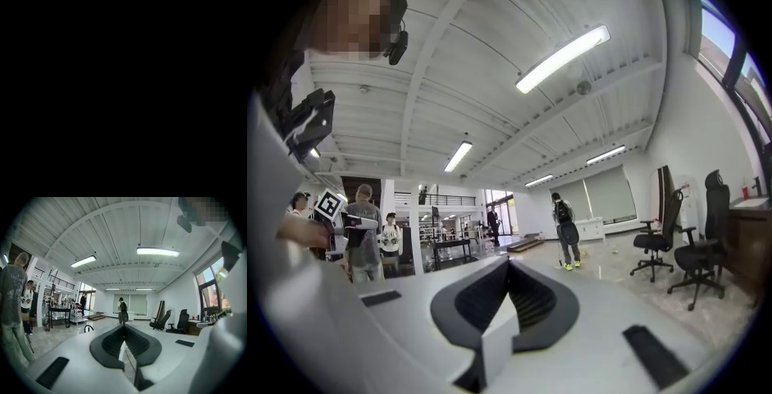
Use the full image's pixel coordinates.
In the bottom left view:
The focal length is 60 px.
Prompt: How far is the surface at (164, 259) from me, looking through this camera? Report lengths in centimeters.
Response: 166.7 cm

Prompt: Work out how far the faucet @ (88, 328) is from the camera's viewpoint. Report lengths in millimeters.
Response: 986 mm

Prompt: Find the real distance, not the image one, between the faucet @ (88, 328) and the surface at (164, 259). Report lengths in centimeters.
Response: 303.8 cm

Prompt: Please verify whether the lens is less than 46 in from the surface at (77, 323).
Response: No

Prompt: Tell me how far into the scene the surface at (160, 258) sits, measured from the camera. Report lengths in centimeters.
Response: 168.3 cm

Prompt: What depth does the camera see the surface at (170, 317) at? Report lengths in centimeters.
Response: 266.9 cm

